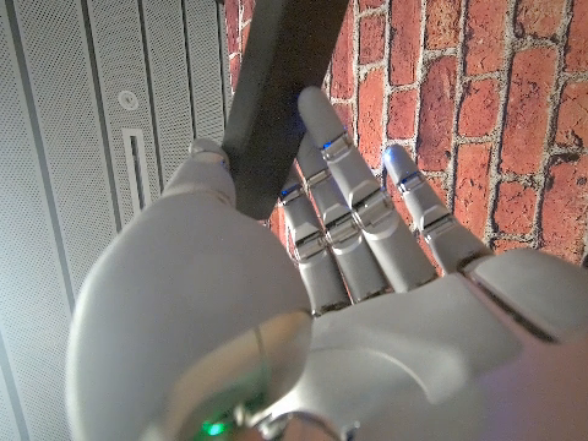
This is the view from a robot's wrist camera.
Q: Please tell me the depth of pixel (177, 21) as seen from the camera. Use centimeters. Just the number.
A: 138.8
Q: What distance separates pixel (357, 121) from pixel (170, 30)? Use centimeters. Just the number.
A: 121.2
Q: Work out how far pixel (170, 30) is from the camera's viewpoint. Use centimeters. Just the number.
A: 136.7
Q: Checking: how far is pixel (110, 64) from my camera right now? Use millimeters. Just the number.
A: 1205
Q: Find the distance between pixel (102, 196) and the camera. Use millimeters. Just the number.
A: 1217
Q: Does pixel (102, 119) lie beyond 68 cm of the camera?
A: yep
